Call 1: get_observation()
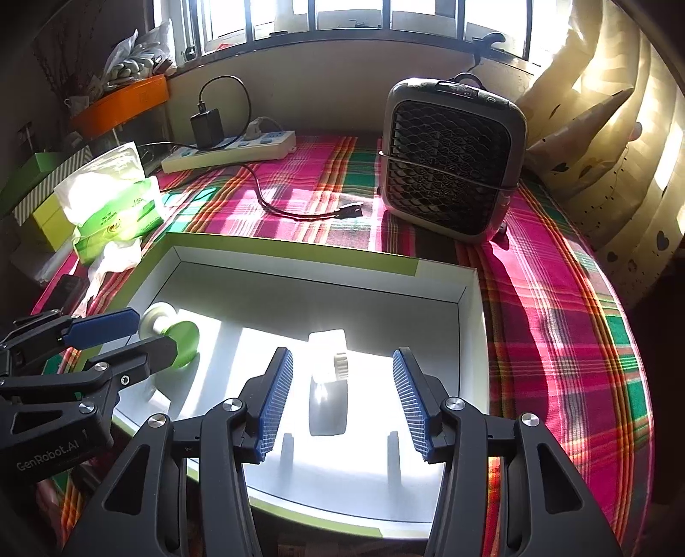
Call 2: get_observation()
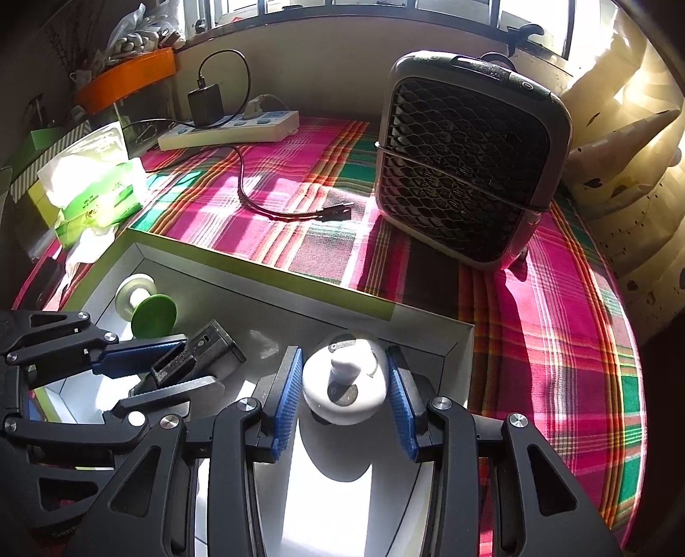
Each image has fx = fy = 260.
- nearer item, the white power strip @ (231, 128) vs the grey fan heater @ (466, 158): grey fan heater
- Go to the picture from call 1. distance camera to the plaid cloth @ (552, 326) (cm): 15.9
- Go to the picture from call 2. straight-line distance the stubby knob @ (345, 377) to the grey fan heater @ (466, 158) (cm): 12.6
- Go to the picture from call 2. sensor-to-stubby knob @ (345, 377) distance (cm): 9.9
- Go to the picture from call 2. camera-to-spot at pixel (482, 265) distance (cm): 15.5
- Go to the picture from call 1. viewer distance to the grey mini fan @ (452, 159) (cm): 16.7
